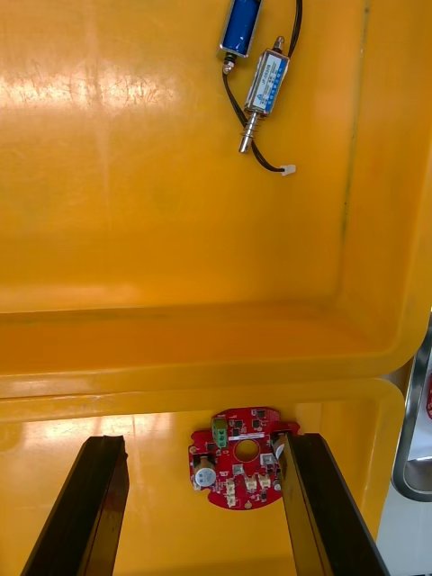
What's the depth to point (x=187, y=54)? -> That's 19.4cm.
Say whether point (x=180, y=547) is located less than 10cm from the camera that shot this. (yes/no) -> No
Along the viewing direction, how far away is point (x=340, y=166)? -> The depth is 22.0cm.
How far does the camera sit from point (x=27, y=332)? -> It's roughly 21.8cm from the lens.
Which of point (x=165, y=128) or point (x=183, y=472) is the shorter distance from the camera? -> That's point (x=165, y=128).
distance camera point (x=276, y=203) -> Roughly 22.5cm.
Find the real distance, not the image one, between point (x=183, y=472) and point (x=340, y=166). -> Somewhere around 26.2cm.
